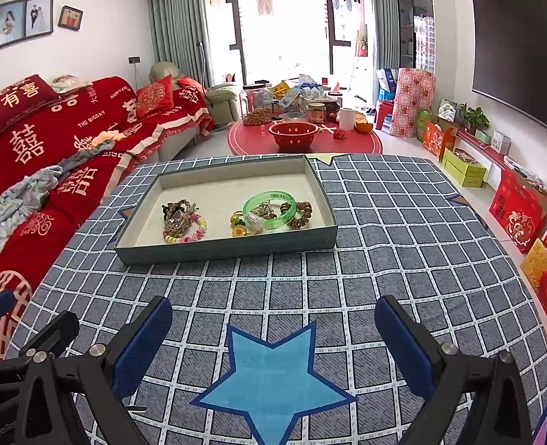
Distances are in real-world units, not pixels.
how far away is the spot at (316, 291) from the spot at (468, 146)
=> About 2168 mm.
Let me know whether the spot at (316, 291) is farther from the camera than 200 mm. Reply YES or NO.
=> YES.
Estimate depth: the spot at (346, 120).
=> About 1012 mm.
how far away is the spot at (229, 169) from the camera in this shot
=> About 437 mm.
